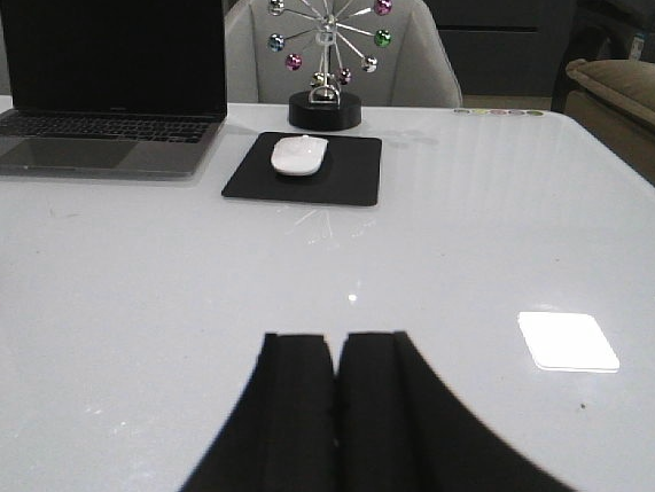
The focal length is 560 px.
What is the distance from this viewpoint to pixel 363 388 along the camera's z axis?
100 millimetres

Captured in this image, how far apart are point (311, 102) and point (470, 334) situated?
1.576ft

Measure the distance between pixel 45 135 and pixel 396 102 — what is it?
1.887ft

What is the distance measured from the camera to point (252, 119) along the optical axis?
813mm

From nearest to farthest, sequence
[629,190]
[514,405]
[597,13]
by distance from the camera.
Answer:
[514,405], [629,190], [597,13]

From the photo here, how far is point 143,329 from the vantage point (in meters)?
0.399

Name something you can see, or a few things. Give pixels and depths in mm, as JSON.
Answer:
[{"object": "mouse", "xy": [298, 154], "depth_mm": 635}]

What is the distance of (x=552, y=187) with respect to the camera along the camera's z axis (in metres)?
0.630

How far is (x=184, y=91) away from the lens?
0.787 m

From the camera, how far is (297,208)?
56.8 cm

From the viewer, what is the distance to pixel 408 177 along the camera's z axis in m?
0.645

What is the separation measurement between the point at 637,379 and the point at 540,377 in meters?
0.062

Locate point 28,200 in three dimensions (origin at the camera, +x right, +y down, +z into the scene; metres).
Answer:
(-0.300, -0.046, 0.570)

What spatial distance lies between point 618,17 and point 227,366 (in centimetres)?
193.3

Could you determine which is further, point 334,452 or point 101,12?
point 101,12

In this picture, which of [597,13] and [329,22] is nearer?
[329,22]

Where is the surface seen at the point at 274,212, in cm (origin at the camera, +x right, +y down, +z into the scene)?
(-5.2, -3.3, 56.0)

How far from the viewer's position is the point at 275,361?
0.347 ft
